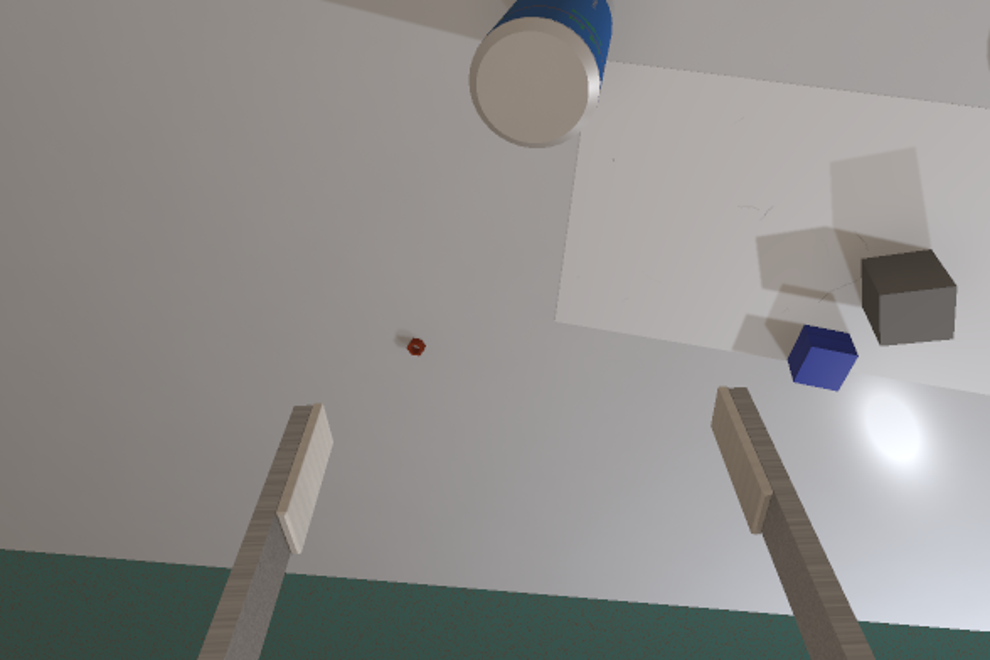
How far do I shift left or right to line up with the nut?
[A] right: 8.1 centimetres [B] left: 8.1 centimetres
[B]
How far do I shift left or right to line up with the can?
right: 1.4 centimetres
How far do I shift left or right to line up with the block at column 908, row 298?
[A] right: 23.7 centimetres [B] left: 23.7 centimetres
[A]
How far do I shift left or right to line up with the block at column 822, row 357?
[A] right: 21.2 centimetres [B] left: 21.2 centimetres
[A]
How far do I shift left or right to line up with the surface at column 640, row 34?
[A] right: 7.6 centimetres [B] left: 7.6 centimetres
[A]
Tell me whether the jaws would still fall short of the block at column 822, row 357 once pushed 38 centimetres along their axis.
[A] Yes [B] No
[B]
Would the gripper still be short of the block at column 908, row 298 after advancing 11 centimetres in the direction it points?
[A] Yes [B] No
[A]
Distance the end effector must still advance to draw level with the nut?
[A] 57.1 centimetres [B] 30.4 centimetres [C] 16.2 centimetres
[B]
